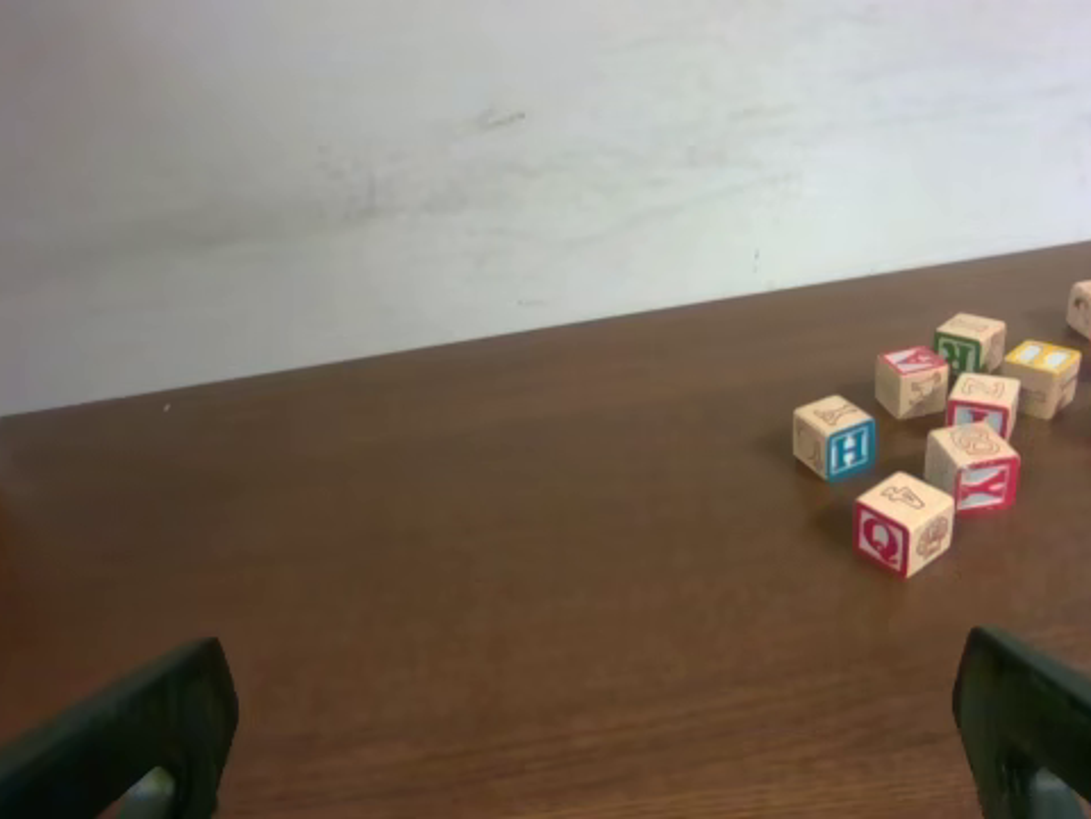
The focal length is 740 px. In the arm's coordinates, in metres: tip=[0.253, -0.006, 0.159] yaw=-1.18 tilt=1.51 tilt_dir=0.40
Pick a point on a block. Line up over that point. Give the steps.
Block: at (903, 510)
Spot straight below the gripper: below the image
Offset right in the image ≈ 0.114 m
Offset up in the image ≈ 0.193 m
Image right, in the arm's axes = (cos(yaw), sin(yaw)) = (cos(-1.18), sin(-1.18)) = (0.381, -0.925)
Image up, in the arm's axes = (-sin(yaw), cos(yaw)) = (0.925, 0.381)
Move = offset right × image right + offset up × image up = 0.114 × (0.381, -0.925) + 0.193 × (0.925, 0.381) = (0.222, -0.032) m
Target = tip + move = (0.253, -0.006) + (0.222, -0.032) = (0.475, -0.038) m
Distance to move = √(0.222² + (-0.032)²) = 0.224 m
Lined up before moving (within 0.02 m)? 0.224 ≥ 0.02, so no
